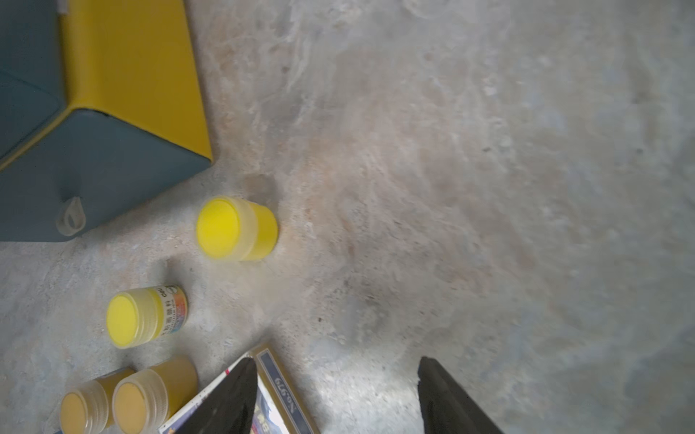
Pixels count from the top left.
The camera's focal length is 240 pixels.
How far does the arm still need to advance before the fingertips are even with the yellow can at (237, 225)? about 5 centimetres
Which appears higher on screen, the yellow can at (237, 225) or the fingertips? the yellow can at (237, 225)
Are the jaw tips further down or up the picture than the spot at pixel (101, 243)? down
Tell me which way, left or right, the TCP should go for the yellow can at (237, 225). left
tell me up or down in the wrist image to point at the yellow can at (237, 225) up
